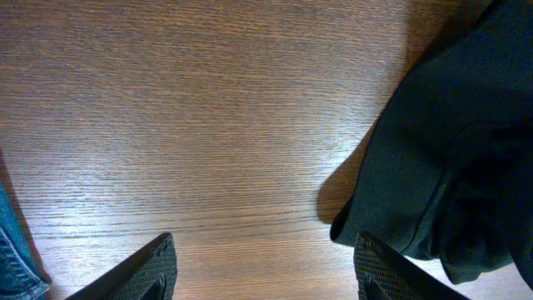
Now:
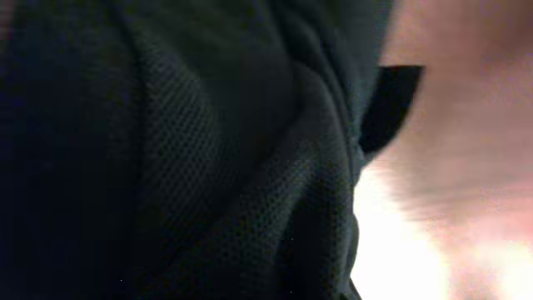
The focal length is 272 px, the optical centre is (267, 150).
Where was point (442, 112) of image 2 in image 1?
out of view
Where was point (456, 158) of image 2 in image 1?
out of view
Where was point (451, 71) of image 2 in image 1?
out of view
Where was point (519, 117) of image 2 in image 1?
out of view
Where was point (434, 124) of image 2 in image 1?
out of view
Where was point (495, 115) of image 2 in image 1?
out of view
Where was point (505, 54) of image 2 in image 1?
out of view
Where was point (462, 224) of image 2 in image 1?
out of view
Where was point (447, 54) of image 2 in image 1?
out of view
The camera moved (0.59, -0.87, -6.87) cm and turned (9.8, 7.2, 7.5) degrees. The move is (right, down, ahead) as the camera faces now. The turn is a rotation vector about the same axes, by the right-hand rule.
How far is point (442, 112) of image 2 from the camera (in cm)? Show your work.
In image 1: out of view, so can't triangulate
Estimated depth ≈ 28.3 cm
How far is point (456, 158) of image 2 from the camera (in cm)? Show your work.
In image 1: out of view, so can't triangulate
Estimated depth ≈ 31.2 cm
